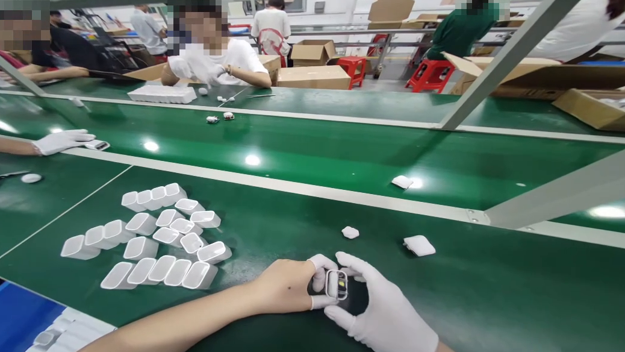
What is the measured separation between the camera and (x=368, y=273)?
0.869ft

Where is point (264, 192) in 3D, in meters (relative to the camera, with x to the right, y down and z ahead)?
(-0.116, 0.052, 0.440)

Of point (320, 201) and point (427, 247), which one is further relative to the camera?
point (320, 201)

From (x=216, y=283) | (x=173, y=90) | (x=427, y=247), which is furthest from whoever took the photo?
(x=173, y=90)

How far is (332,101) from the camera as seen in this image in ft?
2.740

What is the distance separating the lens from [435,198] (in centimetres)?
46.9

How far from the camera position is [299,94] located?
901 mm

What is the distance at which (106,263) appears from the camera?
295mm

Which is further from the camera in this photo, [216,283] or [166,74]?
[166,74]

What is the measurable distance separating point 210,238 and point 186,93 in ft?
2.926

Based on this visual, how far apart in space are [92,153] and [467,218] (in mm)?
996

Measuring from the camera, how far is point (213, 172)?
47.9 cm

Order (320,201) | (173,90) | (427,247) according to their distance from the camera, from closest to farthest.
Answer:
(427,247) < (320,201) < (173,90)

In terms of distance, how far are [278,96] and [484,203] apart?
89.8 cm

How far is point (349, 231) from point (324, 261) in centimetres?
10.5

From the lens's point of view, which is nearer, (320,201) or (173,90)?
(320,201)

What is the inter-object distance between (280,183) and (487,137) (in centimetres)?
69.2

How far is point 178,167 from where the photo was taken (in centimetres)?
48.0

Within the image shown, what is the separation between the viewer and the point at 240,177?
0.477 m

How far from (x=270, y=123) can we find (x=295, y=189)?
0.544 metres

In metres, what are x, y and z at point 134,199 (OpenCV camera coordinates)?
(-0.374, 0.065, 0.349)

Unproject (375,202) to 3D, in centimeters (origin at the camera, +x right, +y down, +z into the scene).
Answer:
(13.4, 7.6, 44.8)

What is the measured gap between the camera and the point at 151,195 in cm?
36.0
